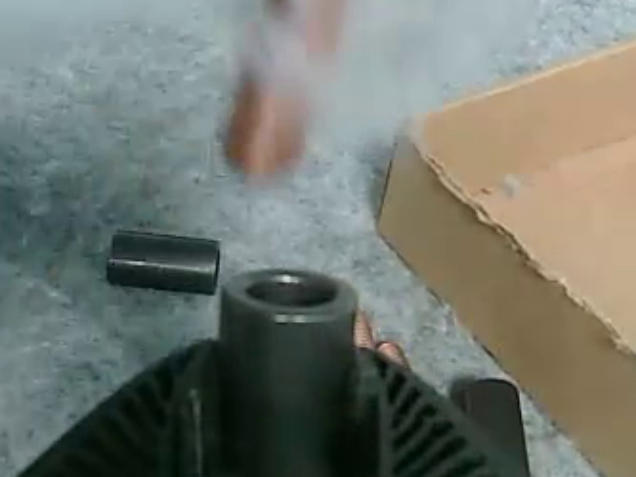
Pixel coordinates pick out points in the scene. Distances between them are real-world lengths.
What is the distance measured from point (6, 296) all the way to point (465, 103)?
0.167 m

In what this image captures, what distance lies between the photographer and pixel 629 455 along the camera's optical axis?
0.248 metres

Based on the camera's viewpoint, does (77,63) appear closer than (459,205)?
No

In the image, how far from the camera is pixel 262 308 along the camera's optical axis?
0.114 metres

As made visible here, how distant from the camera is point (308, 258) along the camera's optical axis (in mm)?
308

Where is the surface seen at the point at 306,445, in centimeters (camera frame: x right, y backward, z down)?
(-0.2, -11.9, 2.8)

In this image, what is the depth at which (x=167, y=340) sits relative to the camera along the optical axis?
27.2cm

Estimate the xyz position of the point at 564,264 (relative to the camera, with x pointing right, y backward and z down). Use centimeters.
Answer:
(9.3, -32.5, 1.0)

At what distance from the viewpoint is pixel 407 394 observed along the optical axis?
11.6cm

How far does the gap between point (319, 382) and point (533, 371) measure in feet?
0.565

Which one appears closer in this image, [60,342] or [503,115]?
[60,342]

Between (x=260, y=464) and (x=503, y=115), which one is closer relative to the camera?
(x=260, y=464)

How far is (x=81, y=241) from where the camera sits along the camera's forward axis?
0.970 feet

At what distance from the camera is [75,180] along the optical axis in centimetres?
31.7

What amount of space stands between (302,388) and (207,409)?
14 millimetres

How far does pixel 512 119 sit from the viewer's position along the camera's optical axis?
329 millimetres

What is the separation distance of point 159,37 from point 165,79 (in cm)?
3.3

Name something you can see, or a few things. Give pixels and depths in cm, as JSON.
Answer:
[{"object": "loose sleeve", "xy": [163, 262], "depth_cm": 28.8}, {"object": "black sleeve", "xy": [283, 338], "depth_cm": 11.4}]
